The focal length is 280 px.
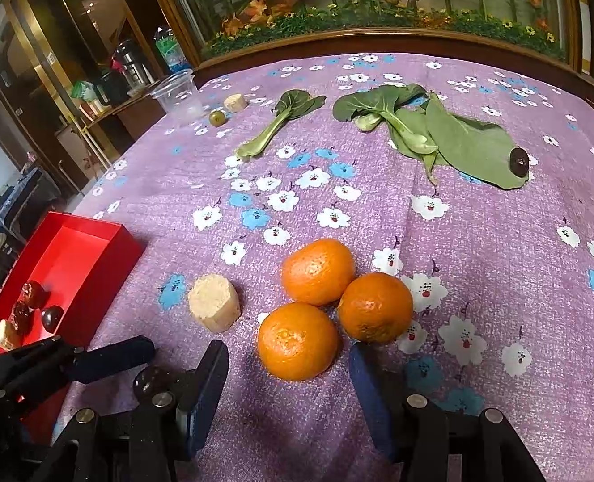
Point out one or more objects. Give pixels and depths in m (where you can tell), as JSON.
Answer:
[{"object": "single stalk", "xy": [277, 121], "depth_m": 0.284}, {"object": "dark fruit", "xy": [518, 161]}]

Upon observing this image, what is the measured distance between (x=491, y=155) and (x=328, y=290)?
194mm

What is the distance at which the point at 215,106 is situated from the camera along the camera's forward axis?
424mm

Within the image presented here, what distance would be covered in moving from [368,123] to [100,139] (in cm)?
215.1

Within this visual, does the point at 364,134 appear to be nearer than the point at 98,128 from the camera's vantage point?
Yes

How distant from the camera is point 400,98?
24.8 centimetres

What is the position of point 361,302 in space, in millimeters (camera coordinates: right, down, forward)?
(27, 25, 108)

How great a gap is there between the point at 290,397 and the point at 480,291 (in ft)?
0.37

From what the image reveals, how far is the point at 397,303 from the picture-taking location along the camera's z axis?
105mm

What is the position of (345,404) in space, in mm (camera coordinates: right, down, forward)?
(22, 72, 105)

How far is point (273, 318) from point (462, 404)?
9.6 centimetres

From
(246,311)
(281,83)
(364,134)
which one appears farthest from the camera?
(281,83)

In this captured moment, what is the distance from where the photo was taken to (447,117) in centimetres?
20.4

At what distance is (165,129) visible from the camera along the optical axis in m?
0.42

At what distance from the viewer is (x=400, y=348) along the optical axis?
0.12 metres

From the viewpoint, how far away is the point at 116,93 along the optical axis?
1.19 m

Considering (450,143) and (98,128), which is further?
(98,128)

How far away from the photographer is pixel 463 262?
135 mm
